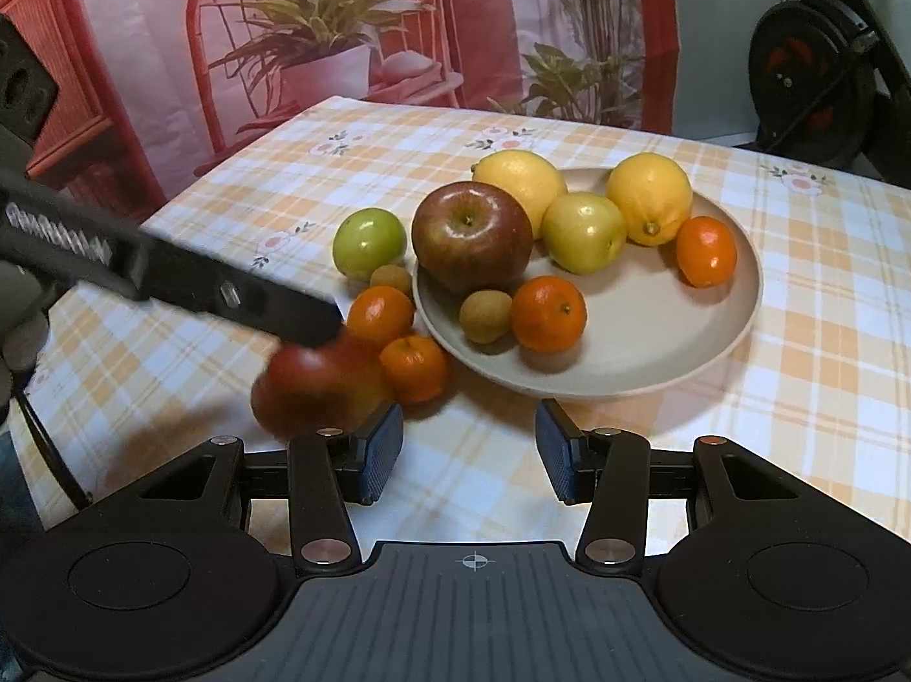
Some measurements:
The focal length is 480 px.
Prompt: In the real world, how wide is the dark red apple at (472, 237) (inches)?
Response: My estimate is 2.4 inches.

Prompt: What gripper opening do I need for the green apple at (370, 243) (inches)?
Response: I'd estimate 1.9 inches.

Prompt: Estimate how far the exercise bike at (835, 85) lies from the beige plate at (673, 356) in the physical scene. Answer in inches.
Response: Estimated: 44.4 inches.

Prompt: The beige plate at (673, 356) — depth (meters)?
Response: 0.223 meters from the camera.

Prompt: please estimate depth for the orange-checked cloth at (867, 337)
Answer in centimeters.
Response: 20.6 centimeters.

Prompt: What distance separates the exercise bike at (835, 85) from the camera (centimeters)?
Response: That's 83.0 centimeters.

